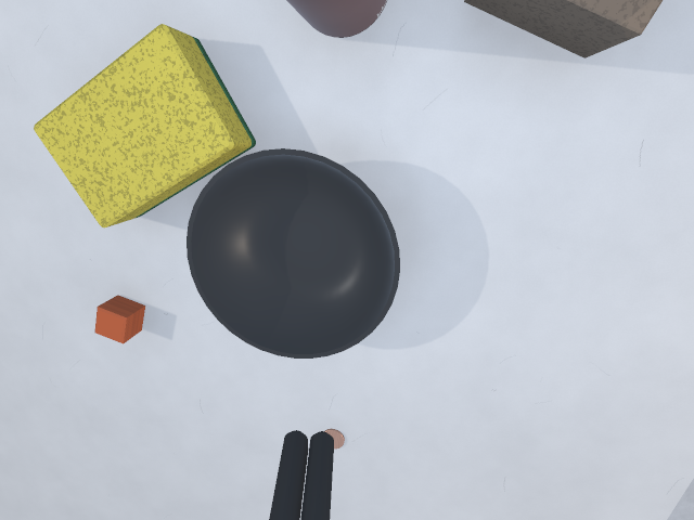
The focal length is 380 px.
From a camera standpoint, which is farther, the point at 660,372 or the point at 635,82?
the point at 660,372

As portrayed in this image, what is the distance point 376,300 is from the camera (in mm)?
233

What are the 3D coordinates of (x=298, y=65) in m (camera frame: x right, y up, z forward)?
(-0.028, 0.114, 0.223)

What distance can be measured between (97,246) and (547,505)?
39.6 cm

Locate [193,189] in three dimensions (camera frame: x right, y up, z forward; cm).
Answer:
(-10.4, 4.8, 25.9)

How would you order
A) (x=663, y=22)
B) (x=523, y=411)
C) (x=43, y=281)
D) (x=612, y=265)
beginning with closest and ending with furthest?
(x=663, y=22), (x=612, y=265), (x=523, y=411), (x=43, y=281)

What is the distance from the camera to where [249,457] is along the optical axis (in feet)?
1.082

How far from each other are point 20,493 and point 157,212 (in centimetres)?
37.1

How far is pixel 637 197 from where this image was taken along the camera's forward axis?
8.54 inches

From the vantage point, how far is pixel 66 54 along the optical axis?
0.799 feet

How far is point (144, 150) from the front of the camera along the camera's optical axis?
0.717ft

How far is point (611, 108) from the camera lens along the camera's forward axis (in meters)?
0.205

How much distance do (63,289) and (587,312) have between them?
0.384 meters

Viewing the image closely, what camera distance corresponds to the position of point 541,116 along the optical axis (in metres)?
0.212

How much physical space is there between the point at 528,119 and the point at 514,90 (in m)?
0.018

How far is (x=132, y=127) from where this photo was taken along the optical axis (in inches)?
8.47

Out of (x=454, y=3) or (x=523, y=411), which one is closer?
(x=454, y=3)
